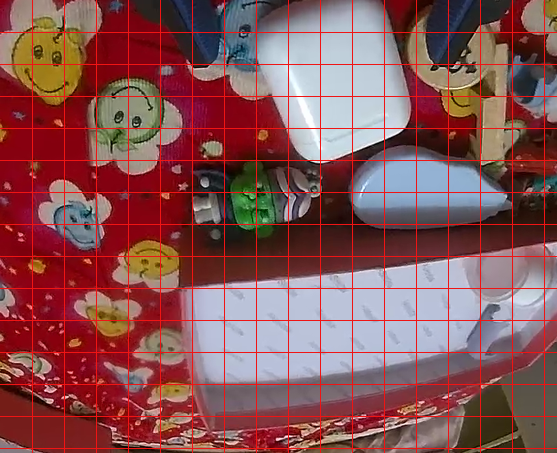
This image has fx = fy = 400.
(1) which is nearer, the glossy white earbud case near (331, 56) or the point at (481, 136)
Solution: glossy white earbud case near (331, 56)
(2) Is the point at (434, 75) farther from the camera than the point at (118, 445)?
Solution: no
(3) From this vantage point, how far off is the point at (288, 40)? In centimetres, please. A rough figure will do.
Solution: 10
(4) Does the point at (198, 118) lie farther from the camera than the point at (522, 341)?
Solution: no
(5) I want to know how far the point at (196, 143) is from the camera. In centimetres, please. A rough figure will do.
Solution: 14
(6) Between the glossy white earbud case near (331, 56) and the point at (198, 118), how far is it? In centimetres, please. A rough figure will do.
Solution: 5
